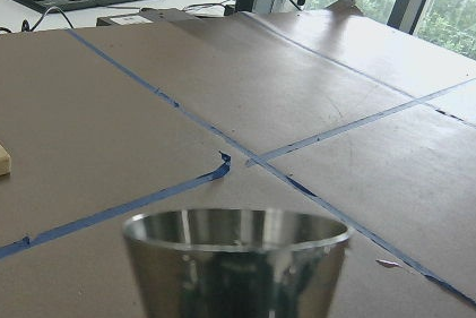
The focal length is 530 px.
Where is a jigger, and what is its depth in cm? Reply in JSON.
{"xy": [236, 283], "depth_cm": 17.9}
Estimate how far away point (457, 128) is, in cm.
76.1
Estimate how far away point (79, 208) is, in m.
0.43
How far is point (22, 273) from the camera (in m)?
0.36
